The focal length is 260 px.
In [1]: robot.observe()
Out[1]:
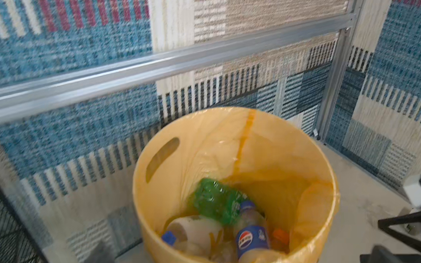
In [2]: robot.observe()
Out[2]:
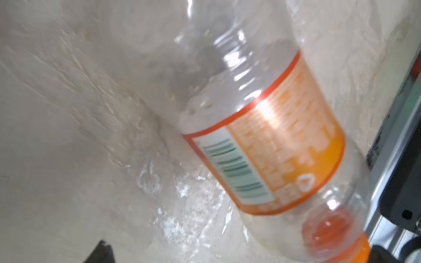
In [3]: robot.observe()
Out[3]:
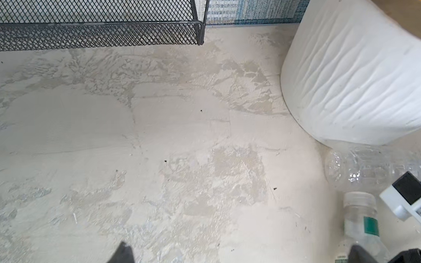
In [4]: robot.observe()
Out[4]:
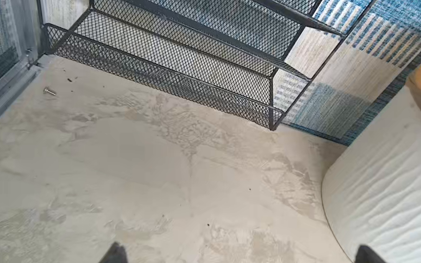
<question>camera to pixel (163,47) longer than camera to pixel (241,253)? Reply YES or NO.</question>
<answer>YES</answer>
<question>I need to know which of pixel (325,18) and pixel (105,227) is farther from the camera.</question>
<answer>pixel (325,18)</answer>
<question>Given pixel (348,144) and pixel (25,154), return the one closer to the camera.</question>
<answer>pixel (25,154)</answer>
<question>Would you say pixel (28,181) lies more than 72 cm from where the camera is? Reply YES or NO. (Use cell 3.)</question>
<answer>NO</answer>
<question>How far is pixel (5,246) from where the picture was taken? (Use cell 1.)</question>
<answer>43.9 cm</answer>
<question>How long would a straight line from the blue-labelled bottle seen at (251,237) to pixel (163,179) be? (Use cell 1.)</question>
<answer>16.2 cm</answer>
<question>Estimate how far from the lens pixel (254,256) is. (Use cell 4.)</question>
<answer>35.3 cm</answer>
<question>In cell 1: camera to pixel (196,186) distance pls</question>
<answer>51.3 cm</answer>
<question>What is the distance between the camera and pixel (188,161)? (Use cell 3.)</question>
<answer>36.6 cm</answer>
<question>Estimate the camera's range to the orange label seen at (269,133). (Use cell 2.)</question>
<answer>9.8 cm</answer>
